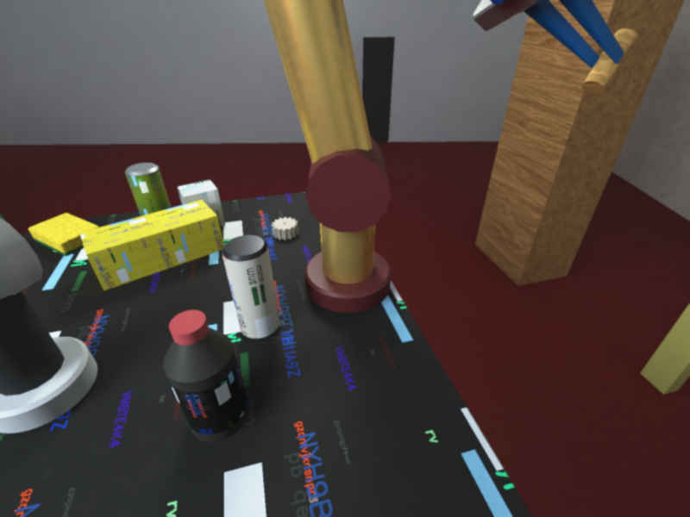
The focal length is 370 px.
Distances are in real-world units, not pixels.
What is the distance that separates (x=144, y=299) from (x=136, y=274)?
0.196 ft

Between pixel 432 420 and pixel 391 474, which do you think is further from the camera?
pixel 432 420

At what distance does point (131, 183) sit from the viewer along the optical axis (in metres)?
0.628

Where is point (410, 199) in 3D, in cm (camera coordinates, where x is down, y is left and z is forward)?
(-41.3, -45.5, 257.0)

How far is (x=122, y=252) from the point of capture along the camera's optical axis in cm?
56.2

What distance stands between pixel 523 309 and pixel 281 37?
1.608 metres

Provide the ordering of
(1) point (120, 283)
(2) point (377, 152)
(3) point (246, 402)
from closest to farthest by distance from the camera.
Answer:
(3) point (246, 402), (2) point (377, 152), (1) point (120, 283)

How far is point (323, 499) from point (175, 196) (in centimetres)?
267.5

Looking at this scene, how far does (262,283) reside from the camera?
440 mm

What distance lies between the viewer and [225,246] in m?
0.429

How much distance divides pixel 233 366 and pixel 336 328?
18.2cm

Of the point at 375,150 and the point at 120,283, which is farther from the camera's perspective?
the point at 120,283

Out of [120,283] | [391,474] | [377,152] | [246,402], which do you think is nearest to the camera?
[391,474]

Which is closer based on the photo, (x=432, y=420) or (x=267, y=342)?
(x=432, y=420)

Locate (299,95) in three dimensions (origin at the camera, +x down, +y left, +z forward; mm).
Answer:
(-174, 48, 392)

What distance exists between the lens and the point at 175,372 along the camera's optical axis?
32.0 cm

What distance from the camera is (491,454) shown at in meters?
0.362

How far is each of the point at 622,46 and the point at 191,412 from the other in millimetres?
576

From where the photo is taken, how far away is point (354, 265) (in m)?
0.510

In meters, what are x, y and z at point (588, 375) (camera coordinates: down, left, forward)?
(0.431, -0.899, 1.356)

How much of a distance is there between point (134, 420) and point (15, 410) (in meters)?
0.108

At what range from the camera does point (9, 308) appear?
0.348 metres

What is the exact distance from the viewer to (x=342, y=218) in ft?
1.470
